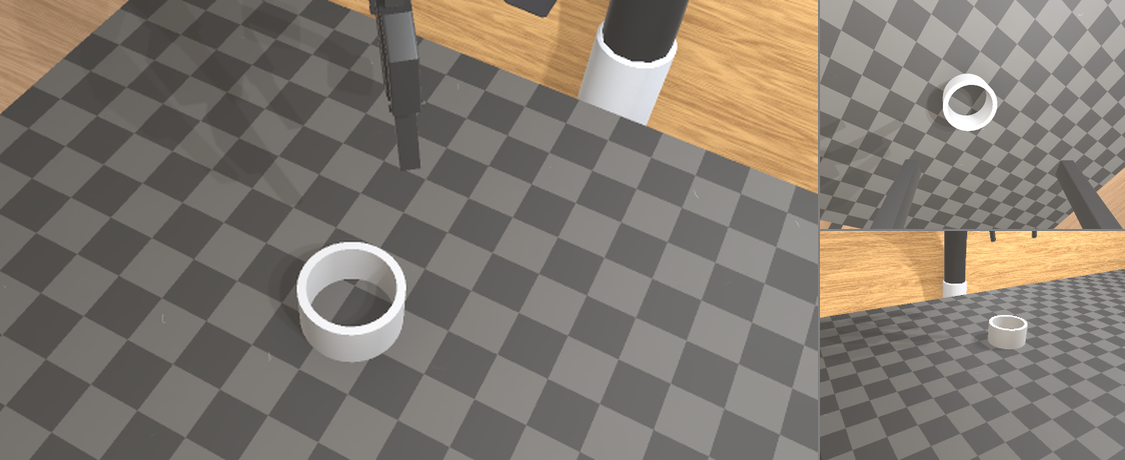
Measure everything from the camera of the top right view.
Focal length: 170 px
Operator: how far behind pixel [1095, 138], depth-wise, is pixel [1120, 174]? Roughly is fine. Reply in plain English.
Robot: 1.37 m more distance.
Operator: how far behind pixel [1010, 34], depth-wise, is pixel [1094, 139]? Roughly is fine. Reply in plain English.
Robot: 0.14 m more distance.
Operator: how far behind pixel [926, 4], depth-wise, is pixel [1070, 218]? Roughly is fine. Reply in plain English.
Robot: 1.75 m more distance.
